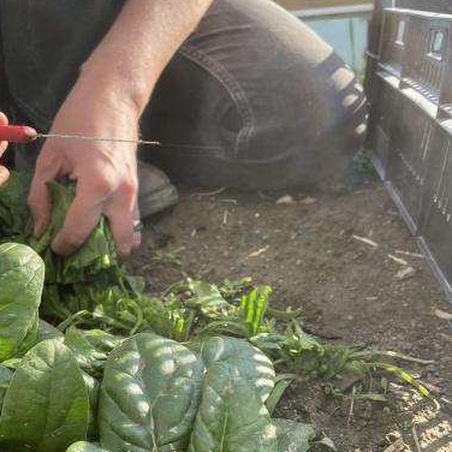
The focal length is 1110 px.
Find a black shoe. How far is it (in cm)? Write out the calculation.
Position in the image: (154, 190)
Edges: (148, 164), (160, 212)
Span in pixels = sqrt((160 - 148)^2 + (212 - 164)^2) = 49 px
Real span: about 6.0 cm
Depth = focal length * real span / span in pixels = 1110 * 6.0 / 49 = 135.9 cm
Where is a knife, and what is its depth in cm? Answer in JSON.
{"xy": [34, 135], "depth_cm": 96.7}
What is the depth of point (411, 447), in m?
0.932
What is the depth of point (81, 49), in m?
1.301
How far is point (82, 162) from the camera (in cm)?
111.0
